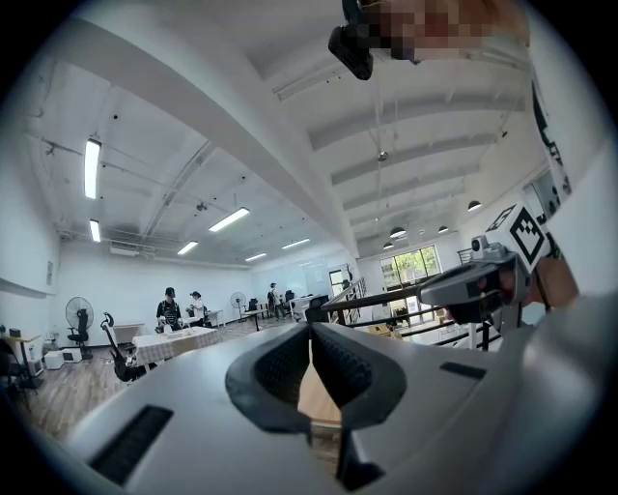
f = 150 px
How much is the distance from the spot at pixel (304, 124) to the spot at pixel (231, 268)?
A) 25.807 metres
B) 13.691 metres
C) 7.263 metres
C
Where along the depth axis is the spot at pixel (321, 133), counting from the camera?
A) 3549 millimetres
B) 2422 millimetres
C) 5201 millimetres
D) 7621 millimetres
B
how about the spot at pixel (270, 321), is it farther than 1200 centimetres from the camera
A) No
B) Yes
A
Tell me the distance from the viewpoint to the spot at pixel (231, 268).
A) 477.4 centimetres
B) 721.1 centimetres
B
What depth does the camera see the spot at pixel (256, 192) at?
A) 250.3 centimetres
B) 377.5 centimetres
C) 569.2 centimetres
B
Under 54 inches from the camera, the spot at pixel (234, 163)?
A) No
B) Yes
A
